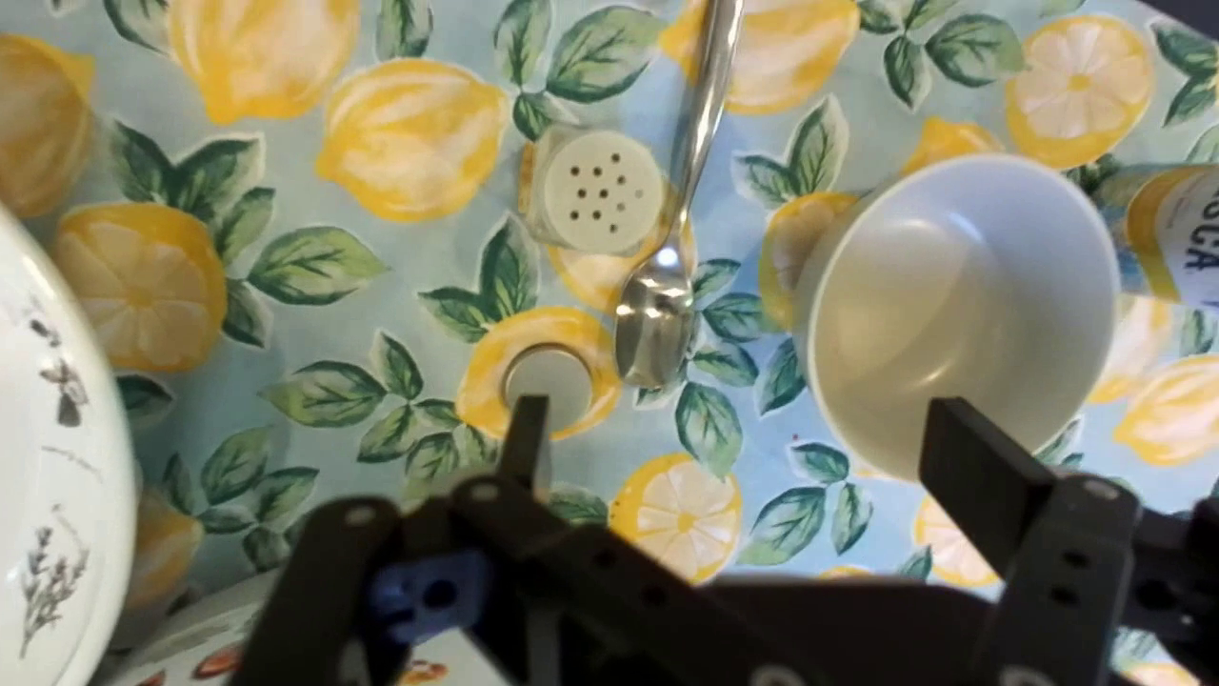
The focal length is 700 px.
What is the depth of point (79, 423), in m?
0.291
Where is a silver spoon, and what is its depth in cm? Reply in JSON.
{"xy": [653, 315], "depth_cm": 32.0}
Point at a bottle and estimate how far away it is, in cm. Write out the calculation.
Pixel: (1157, 198)
Edge pixels: (1155, 165), (1155, 295)
Span in the image = 295 - 165 = 130 px
True span ≈ 6.4 cm
Distance from the camera = focal length × true span / span in the image = 700 × 6.4 / 130 = 34.5 cm
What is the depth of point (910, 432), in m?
0.341
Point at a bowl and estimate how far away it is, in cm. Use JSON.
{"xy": [958, 284], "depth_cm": 35.1}
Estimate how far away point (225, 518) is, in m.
0.329
